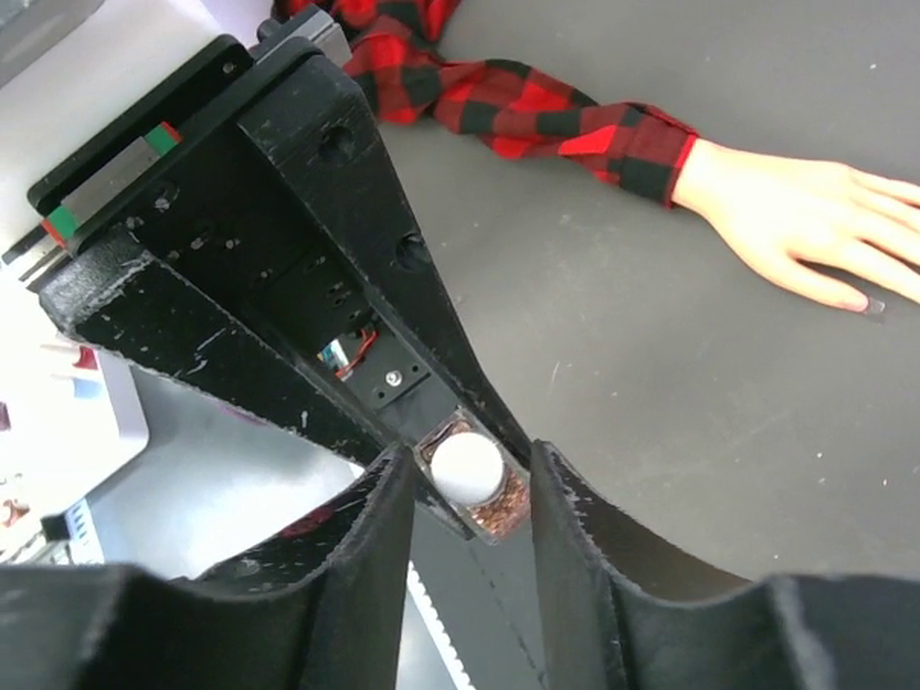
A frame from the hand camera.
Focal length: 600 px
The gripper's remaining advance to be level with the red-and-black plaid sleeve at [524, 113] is 38 centimetres.
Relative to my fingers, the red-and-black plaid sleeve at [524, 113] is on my right.
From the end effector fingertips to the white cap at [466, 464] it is 2 centimetres.
